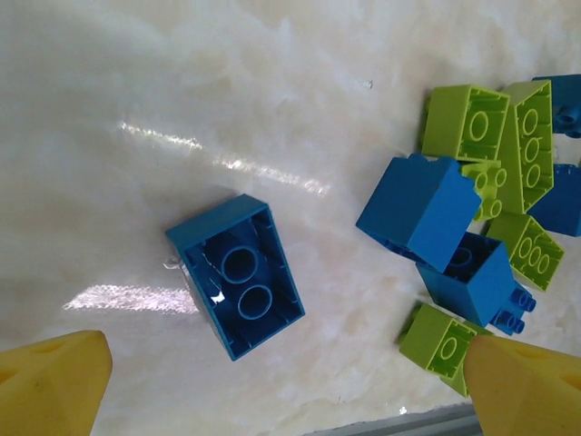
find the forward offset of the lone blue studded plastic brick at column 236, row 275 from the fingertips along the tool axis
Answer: 3.3 cm
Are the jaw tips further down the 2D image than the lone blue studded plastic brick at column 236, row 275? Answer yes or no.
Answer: yes
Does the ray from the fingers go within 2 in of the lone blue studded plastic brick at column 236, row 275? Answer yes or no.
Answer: yes
